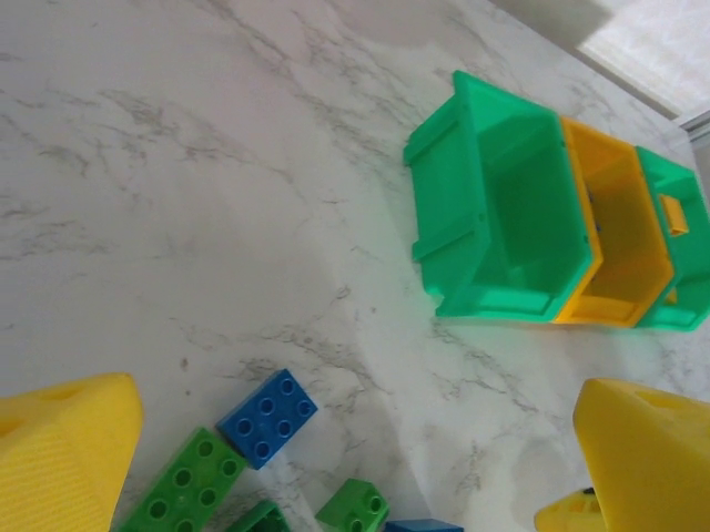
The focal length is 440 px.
[request] Say whether the blue lego at pixel (266, 416) is located less than 10 cm from the camera that shot this.
[reply] No.
[request] Say whether the spot at (566, 124) is located less than 63 cm from the camera that shot this.
[reply] Yes.
[request] Say whether the spot at (240, 367) is located less than 54 cm from the camera that shot this.
[reply] Yes.
[request] Say whether the spot at (656, 476) is located less than 4 cm from the camera that shot this.
[reply] No.
[request] Say whether the spot at (200, 163) is located less than 10 cm from the camera that shot this.
[reply] No.
